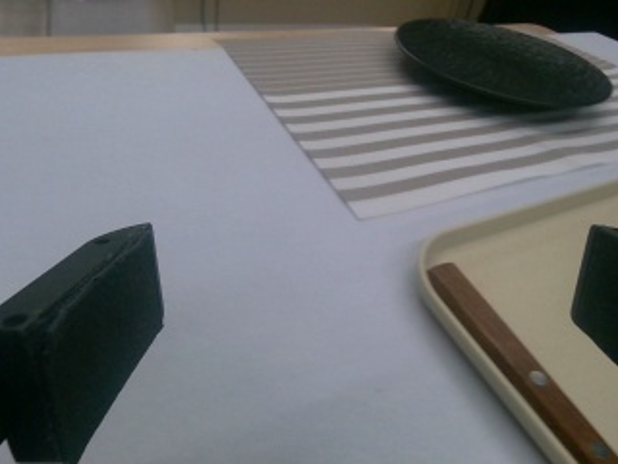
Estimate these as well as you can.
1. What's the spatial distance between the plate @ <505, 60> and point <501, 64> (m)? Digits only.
0.013
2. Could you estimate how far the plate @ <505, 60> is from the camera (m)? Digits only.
0.430
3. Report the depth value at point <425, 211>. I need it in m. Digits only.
0.244
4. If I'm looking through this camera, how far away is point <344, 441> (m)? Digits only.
0.145
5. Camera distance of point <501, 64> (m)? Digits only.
0.422
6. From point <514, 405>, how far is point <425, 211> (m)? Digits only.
0.120
